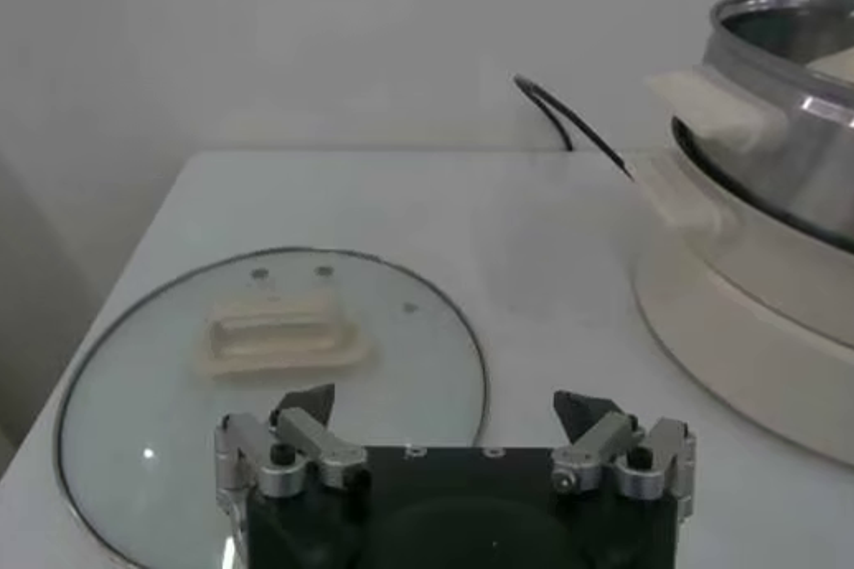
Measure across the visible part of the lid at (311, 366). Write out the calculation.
Real size ≈ 28.2 cm
Opposite edges: (63, 489), (447, 300)
Apparent size = sqrt((447 - 63)^2 + (489 - 300)^2) = 428 px
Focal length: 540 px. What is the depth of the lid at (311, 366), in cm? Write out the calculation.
Depth = focal length * real size / apparent size = 540 * 28.2 / 428 = 35.6 cm
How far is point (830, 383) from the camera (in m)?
0.315
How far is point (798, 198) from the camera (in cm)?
28.9
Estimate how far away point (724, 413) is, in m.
0.374
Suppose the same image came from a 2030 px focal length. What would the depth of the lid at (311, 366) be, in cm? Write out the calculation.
Depth = focal length * real size / apparent size = 2030 * 28.2 / 428 = 133.8 cm
